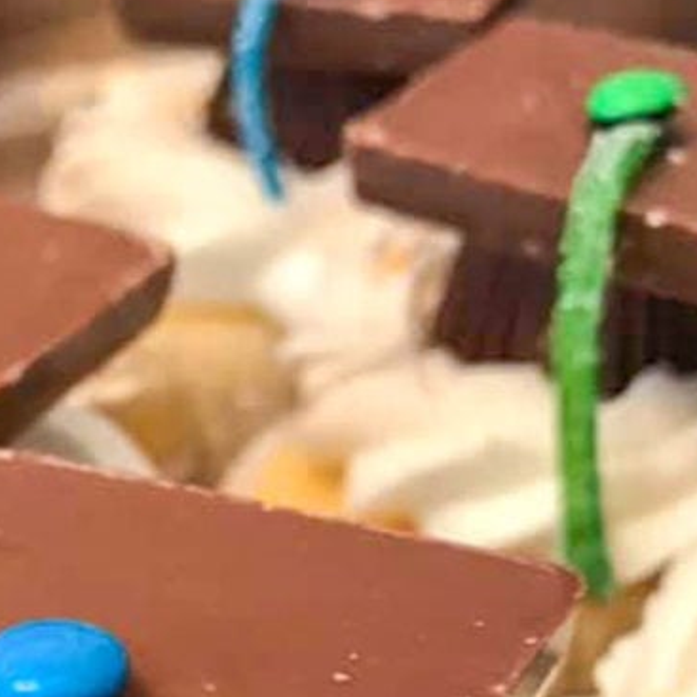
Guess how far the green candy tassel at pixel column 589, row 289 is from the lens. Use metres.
Around 0.286 m.
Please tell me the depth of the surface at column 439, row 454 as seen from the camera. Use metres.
Around 0.316 m.
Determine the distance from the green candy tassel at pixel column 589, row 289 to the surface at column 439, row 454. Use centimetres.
Around 3.3 cm.
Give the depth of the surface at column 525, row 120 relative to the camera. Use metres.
Around 0.304 m.
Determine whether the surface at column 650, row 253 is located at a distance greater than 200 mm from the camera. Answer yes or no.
Yes.
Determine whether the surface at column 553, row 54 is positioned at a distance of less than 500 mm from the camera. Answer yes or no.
Yes.
